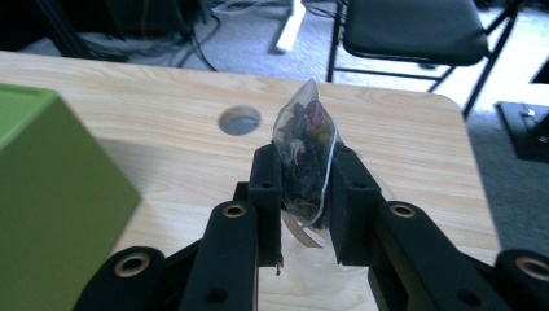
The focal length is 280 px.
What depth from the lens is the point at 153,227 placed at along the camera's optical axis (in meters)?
0.251

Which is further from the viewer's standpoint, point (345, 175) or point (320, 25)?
point (320, 25)

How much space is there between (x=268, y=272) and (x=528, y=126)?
4.344 ft

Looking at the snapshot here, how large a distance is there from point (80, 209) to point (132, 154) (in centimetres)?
11.4

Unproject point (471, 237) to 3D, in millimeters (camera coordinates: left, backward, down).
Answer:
(-165, -232, 69)

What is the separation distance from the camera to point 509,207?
902 millimetres

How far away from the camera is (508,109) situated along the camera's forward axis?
1138mm

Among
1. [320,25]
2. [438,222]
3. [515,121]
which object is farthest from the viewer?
[320,25]

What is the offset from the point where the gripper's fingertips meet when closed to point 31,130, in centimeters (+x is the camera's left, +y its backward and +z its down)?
(14.6, -4.6, -2.1)

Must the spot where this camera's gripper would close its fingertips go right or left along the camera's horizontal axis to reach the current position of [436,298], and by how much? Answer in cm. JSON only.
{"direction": "right", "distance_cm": 1.8}

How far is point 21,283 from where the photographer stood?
0.539 ft

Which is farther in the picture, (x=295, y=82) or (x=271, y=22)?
(x=271, y=22)

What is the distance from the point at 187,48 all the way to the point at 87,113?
4.404 ft

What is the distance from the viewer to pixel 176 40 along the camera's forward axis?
158.9cm

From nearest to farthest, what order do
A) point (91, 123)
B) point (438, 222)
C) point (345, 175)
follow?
point (345, 175) → point (438, 222) → point (91, 123)

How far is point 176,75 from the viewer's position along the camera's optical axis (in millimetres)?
390

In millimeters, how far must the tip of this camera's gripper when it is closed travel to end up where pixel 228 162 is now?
189

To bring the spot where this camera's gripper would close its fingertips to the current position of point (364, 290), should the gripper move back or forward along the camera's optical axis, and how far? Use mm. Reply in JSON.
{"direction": "forward", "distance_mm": 98}

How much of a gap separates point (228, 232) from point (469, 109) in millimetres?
976

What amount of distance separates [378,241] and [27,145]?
188 millimetres

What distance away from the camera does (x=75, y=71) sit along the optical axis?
40.9 centimetres

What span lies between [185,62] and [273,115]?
1.307 m

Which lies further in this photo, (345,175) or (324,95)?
(324,95)

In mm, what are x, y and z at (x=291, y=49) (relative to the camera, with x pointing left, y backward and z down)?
(-95, -1490, -558)

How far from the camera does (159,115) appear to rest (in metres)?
0.341

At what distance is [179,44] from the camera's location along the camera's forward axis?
158.0cm

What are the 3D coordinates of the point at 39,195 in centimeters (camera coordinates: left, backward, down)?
(14.0, -16.7, 2.4)
